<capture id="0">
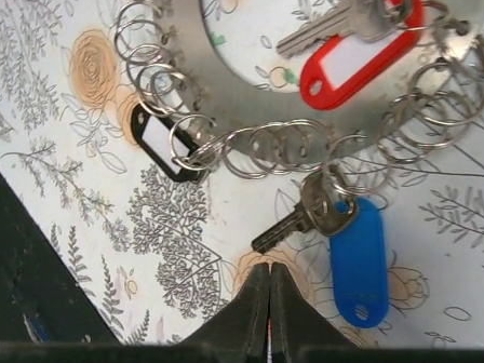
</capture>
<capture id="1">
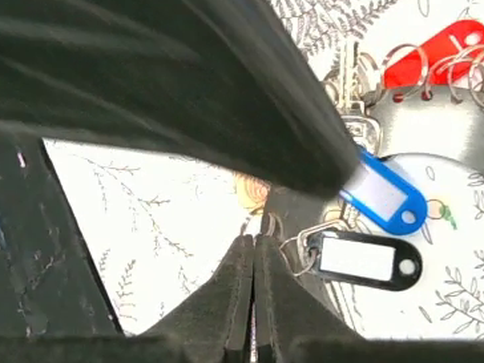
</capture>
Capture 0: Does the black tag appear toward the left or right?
left
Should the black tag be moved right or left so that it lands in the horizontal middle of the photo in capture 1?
left
